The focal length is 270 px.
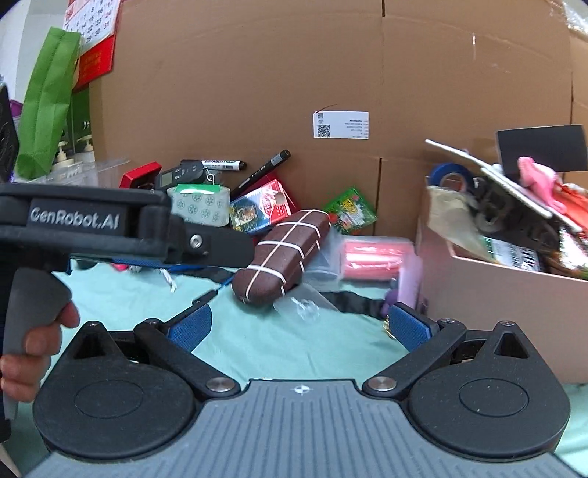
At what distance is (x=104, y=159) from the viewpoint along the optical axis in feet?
1.691

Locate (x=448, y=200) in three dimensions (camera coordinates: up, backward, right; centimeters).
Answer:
(3.4, -22.2, 13.3)

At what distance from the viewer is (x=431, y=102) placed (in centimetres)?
31.6

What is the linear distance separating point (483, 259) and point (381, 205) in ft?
0.854

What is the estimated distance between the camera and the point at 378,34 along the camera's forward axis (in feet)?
0.955

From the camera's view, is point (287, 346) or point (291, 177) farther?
point (291, 177)

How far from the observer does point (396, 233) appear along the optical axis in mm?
417

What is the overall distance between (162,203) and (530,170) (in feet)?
0.808

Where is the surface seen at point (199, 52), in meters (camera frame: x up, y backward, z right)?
(0.312, -0.364, -0.171)

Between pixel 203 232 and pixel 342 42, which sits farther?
pixel 342 42

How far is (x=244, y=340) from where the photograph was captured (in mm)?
236

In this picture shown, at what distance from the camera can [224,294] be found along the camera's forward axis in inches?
11.62

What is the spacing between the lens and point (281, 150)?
0.406 metres

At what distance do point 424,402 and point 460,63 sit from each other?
1.345 ft

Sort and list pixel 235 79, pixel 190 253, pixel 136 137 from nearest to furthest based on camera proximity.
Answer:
pixel 190 253 < pixel 235 79 < pixel 136 137

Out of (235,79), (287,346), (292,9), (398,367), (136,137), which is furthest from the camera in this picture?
(136,137)

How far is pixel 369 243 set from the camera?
1.164ft

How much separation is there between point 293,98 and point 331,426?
402mm

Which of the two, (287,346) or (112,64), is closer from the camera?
(287,346)

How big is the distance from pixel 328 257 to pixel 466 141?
261 millimetres

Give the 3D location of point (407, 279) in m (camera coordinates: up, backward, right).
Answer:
(-0.043, -0.273, 0.112)

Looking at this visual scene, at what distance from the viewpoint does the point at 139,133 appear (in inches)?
18.09

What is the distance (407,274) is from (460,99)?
258 millimetres
